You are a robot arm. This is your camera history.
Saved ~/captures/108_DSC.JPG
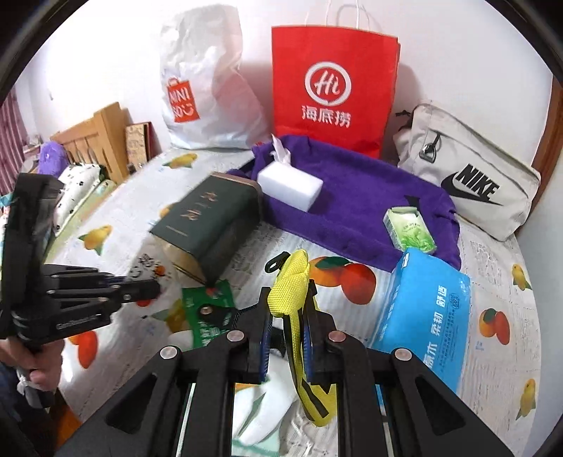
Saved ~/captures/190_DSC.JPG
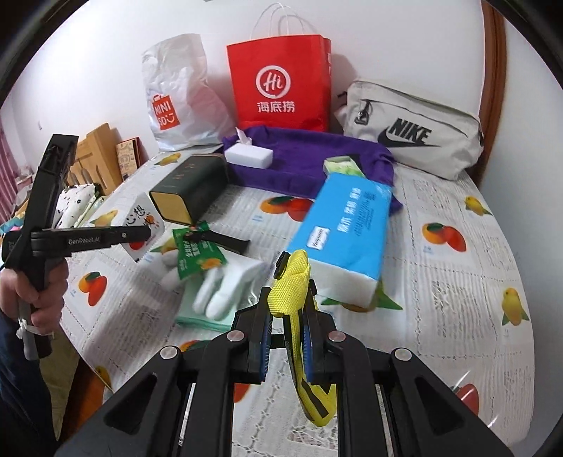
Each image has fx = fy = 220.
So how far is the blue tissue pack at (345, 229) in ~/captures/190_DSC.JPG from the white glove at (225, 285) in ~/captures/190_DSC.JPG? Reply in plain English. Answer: Roughly 13.0 centimeters in a straight line.
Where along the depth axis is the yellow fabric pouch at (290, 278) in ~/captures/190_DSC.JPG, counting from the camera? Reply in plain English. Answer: Roughly 9.8 centimeters.
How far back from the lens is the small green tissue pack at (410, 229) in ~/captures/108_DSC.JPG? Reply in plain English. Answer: About 25.2 centimeters.
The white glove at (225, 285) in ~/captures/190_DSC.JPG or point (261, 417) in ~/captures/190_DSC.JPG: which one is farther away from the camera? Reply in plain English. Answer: The white glove at (225, 285) in ~/captures/190_DSC.JPG is the more distant one.
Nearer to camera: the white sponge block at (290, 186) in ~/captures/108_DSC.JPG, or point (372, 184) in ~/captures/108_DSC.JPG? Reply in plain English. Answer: It looks like the white sponge block at (290, 186) in ~/captures/108_DSC.JPG is nearer.
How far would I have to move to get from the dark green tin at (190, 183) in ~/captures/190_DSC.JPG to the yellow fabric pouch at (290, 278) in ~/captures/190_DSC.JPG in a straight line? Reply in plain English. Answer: Close to 25.1 centimeters.
